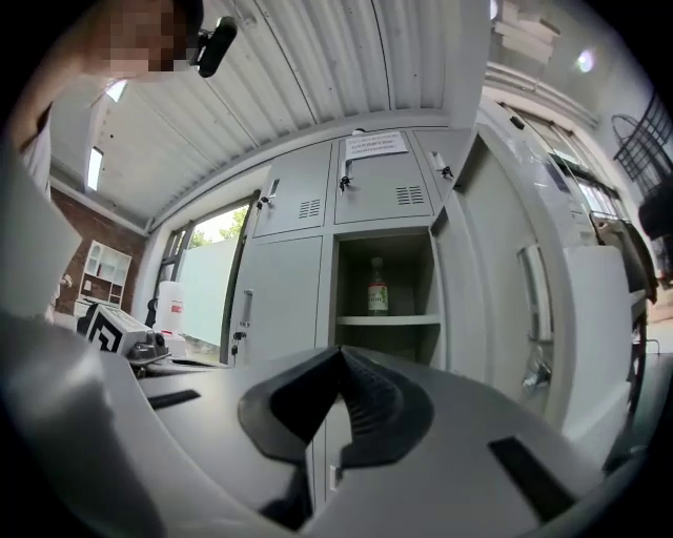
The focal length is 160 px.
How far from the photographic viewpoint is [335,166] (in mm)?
499

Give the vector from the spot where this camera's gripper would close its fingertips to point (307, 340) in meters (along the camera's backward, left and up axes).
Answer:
(-0.240, 0.066, -0.115)

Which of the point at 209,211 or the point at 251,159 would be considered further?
the point at 209,211

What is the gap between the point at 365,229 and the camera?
0.39 metres

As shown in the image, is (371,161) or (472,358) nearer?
(472,358)

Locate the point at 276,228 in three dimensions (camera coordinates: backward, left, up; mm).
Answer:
(-480, 202, 129)

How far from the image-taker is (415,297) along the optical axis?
0.62m

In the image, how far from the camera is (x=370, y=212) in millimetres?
405

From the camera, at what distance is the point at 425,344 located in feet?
1.51

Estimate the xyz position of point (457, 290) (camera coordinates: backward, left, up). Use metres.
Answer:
(-0.249, -0.217, -0.040)

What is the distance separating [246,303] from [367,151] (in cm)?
63.7

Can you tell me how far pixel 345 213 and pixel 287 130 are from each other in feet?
5.57

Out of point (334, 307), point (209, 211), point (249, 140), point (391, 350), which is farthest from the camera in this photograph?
point (209, 211)

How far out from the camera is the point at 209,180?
5.318 feet

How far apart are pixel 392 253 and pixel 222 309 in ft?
5.60

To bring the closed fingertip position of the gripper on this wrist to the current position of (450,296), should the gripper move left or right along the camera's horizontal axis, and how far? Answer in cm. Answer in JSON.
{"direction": "right", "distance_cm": 23.0}

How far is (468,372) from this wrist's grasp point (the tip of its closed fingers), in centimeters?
24.8

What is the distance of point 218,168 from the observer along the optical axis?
65.44 inches

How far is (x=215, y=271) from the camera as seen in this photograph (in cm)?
160.4

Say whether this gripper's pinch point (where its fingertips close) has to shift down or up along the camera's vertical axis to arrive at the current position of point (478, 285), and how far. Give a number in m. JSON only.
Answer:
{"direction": "up", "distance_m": 0.030}

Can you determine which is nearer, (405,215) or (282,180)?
(405,215)

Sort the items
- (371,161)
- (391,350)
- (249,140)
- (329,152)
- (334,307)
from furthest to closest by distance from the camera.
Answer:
(249,140), (391,350), (329,152), (371,161), (334,307)

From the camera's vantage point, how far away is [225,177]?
1595mm

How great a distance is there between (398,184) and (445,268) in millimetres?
272

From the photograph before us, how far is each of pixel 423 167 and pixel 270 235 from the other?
524mm

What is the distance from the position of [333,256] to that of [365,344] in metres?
0.48

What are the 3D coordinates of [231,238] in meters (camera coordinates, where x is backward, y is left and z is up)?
(-1.678, 1.286, 0.371)
